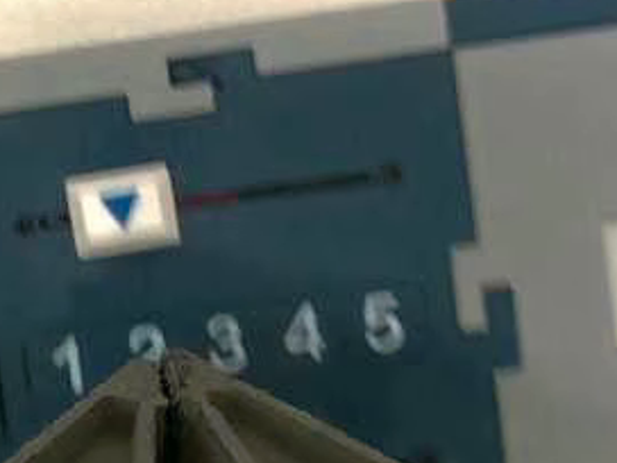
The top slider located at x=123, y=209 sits 7.2in from the camera.
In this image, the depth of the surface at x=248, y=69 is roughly 7.3in.
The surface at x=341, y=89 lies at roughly 7.5in from the camera.
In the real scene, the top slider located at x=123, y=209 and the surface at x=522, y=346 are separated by 3.2in, point to point.
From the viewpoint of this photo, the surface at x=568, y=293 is 7.8in away.
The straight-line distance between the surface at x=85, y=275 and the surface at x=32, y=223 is 0.6in.
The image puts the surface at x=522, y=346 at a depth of 7.8in.
